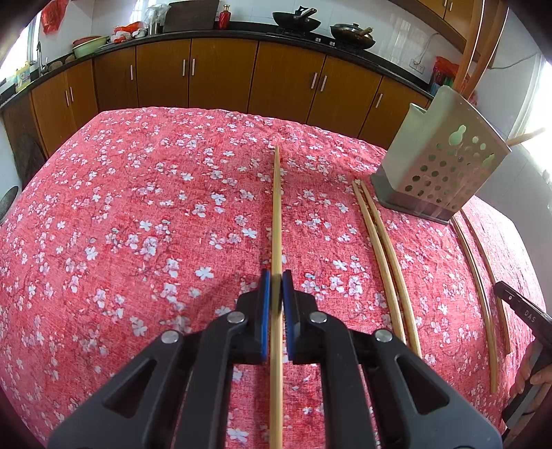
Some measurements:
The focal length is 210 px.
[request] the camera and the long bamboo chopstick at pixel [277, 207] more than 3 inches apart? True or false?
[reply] True.
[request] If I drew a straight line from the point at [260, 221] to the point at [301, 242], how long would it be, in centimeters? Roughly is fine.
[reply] ~3 centimeters.
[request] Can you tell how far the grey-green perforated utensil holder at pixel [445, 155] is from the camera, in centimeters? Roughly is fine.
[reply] ~14 centimeters.
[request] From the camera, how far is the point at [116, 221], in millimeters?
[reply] ~130 millimeters.
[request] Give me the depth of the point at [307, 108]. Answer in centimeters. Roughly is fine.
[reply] ~116 centimeters.
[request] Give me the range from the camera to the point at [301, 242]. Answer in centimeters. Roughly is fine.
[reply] ~15 centimeters.
